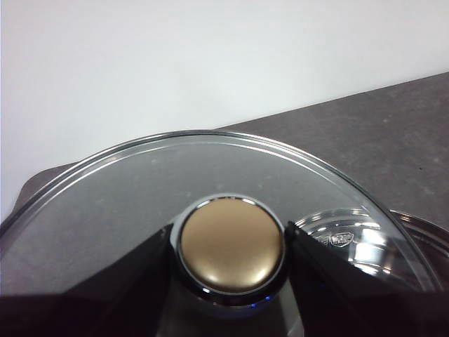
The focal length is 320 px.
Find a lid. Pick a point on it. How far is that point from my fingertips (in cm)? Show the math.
Where the fingertips would meet: at (229, 233), depth ≈ 13.3 cm
Lid: at (116, 201), depth ≈ 18.2 cm
Forward = object depth - fingertip depth = 18.2 - 13.3 = 4.9 cm
Right of the fingertips ≈ -6.5 cm
Down from the fingertips ≈ -0.8 cm
Straight-line distance = sqrt(forward^2 + right^2 + down^2) = sqrt(4.9^2 + (-6.5)^2 + (-0.8)^2) = 8.2 cm
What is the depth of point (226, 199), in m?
0.122
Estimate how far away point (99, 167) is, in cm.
19.5
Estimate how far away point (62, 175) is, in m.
0.190
